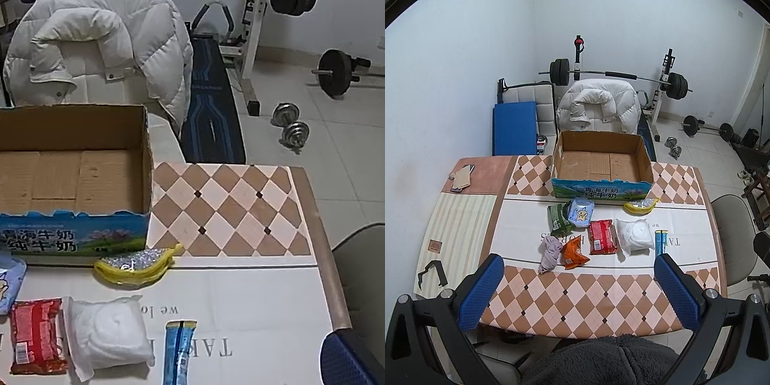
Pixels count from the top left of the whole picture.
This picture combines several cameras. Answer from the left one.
Going straight from the slim blue sachet near <176, 378> to the spot at pixel <265, 21> covers 2.22 m.
The distance from the camera to the slim blue sachet near <176, 378> comes out to 0.50 m.
In this photo, of the spot at pixel <314, 179> and the spot at pixel <289, 235>, the more distant one is the spot at pixel <314, 179>.
The z-distance from the camera to the spot at pixel <229, 67> is 2.30 m.
Checking the spot at pixel <110, 328> against the spot at pixel <265, 21>, the farther from the camera turns out to be the spot at pixel <265, 21>.
From the viewpoint of this photo, the spot at pixel <377, 93> is 2.44 m away.
The spot at pixel <324, 117> lies at roughly 2.15 m from the camera.
The distance from the spot at pixel <377, 93> to the spot at pixel <110, 328> is 2.48 m.
